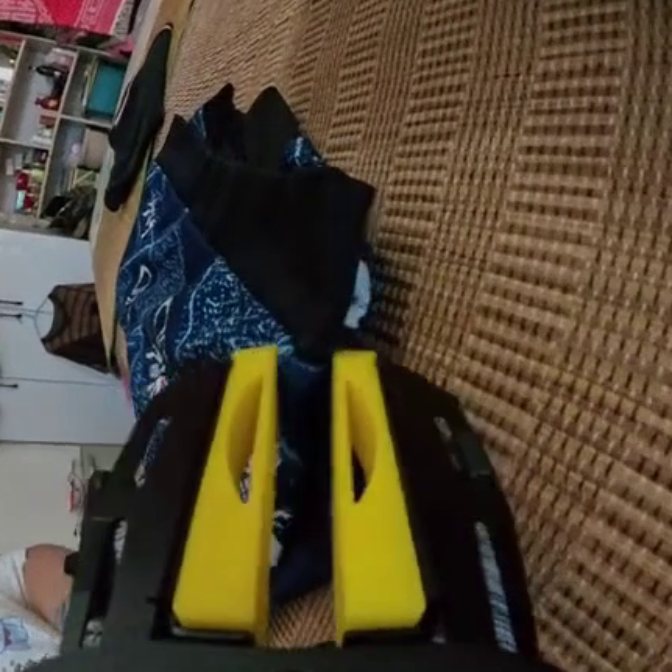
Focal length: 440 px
Looking through the camera, point (413, 24) is about 20 cm away.
The distance of point (211, 55) from point (658, 431) is about 60 cm.
From the lens, point (658, 431) is about 11 cm away.
The z-distance from the camera to point (211, 55) is 49 cm.
In this photo, of point (24, 468) and point (399, 81), the one closer to the camera is point (399, 81).
